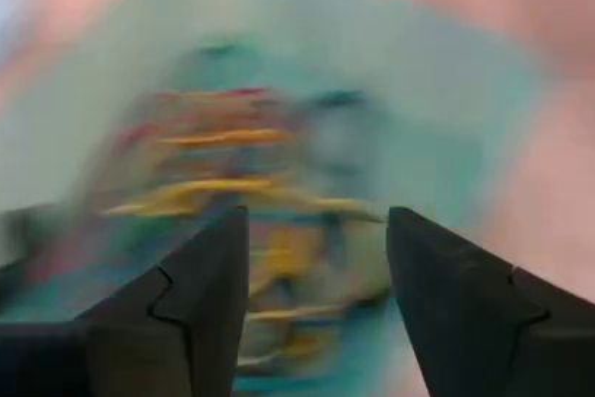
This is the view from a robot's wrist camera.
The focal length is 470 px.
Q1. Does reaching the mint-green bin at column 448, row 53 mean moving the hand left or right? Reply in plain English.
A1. I'm going with right.

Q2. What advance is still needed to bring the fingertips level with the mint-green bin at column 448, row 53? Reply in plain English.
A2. 0.169 m or so.

